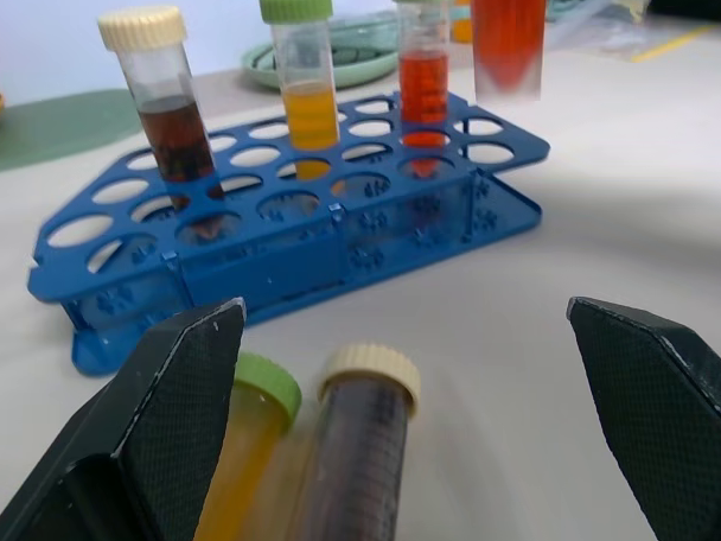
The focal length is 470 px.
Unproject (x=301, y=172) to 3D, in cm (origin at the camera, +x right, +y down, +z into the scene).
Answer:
(-3.2, -5.3, 25.4)

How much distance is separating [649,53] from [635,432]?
1.838 feet

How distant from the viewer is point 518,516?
0.453 feet

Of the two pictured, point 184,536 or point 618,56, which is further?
point 618,56

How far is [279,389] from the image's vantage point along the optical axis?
15.0 cm

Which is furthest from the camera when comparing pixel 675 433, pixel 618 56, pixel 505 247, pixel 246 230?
pixel 618 56

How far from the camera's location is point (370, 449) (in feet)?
0.450

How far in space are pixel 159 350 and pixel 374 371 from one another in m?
0.086

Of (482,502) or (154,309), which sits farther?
(154,309)

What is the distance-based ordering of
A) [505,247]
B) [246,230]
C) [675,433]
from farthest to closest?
[505,247] → [246,230] → [675,433]

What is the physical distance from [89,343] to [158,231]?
5.9 centimetres

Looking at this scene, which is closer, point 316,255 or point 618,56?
point 316,255

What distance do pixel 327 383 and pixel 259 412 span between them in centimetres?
2.3

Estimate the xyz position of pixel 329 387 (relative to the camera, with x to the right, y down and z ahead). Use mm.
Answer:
(-10, 38, 155)

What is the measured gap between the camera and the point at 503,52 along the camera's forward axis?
0.199 metres

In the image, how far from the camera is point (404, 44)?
0.844 ft

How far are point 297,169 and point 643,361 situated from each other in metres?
0.208

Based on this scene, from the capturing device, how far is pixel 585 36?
56.1 cm

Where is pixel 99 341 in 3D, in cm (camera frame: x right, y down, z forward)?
(-11.6, 3.1, 20.8)

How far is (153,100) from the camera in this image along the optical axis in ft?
0.701

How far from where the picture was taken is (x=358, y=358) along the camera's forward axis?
150 mm

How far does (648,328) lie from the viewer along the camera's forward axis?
7.5 cm

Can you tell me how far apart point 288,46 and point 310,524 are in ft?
0.666
